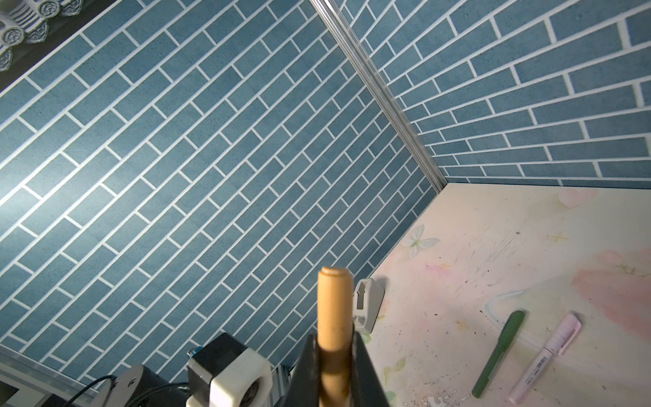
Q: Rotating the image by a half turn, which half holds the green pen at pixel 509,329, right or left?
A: Left.
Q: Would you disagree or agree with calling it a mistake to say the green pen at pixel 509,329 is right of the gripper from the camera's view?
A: Disagree.
